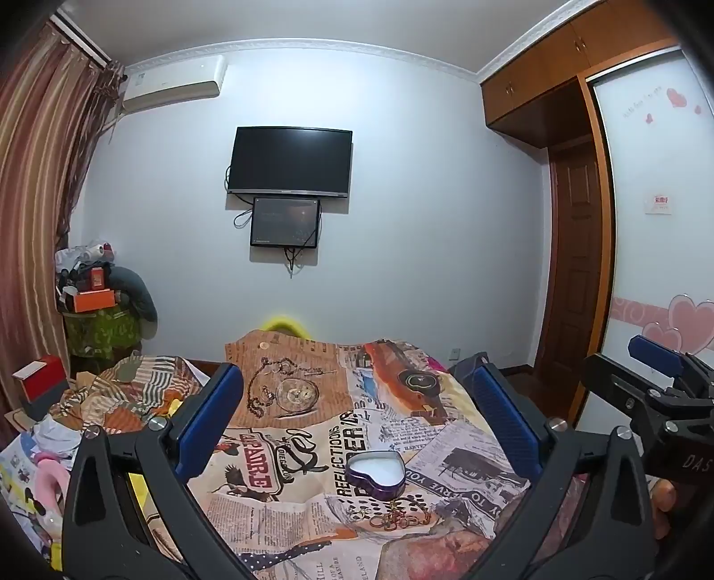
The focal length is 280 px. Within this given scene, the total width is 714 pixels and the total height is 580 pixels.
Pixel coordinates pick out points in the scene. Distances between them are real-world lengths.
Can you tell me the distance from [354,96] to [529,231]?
1691mm

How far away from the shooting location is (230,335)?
5.162 feet

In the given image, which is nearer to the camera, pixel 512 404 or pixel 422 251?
pixel 512 404

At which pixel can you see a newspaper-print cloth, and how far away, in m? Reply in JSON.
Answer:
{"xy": [446, 451], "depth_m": 0.442}

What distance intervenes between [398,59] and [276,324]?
2.102m

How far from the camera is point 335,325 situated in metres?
1.698

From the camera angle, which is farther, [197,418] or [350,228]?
[350,228]

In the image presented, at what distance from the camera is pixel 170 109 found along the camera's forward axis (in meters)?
1.277

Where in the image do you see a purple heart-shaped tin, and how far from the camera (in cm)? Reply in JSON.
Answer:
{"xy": [376, 473], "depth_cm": 36.4}

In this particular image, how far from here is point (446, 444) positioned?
18.41 inches

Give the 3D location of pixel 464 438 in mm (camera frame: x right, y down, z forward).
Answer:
(221, 312, 476)

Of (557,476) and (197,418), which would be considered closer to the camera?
(557,476)

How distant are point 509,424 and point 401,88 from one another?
6.910 ft

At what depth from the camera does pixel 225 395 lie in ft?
0.304

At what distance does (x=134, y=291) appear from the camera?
4.027 ft

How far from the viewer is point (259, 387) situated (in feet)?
2.376

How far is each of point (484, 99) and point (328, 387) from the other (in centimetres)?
230.2

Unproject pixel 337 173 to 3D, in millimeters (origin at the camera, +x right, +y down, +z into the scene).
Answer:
(-122, -667, 1511)

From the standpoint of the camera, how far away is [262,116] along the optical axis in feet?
4.698
